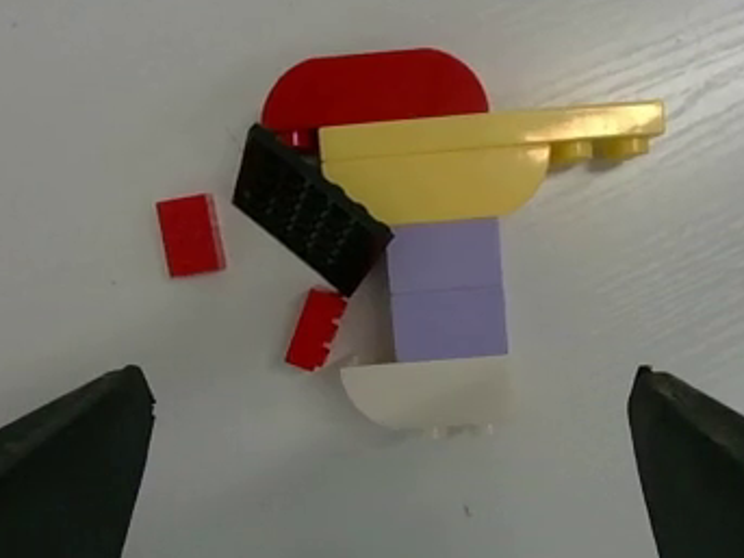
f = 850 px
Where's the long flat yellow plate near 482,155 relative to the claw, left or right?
In this image, the long flat yellow plate near 482,155 sits on the gripper's right.
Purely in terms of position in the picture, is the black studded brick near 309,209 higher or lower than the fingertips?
In the picture, the black studded brick near 309,209 appears higher than the fingertips.
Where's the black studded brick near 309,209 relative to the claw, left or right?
In this image, the black studded brick near 309,209 sits on the gripper's left.
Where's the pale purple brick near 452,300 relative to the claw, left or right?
In this image, the pale purple brick near 452,300 sits on the gripper's right.
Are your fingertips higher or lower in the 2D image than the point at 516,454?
The fingertips are higher in the 2D image.
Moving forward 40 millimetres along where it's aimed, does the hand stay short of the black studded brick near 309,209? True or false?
True
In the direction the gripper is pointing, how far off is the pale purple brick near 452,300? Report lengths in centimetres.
The along-axis distance from the fingertips to the pale purple brick near 452,300 works out to 6.8 centimetres.
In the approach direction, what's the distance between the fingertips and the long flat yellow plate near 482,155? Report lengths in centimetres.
The long flat yellow plate near 482,155 lies ahead of the gripper tips, along the gripper axis, by 9.6 centimetres.
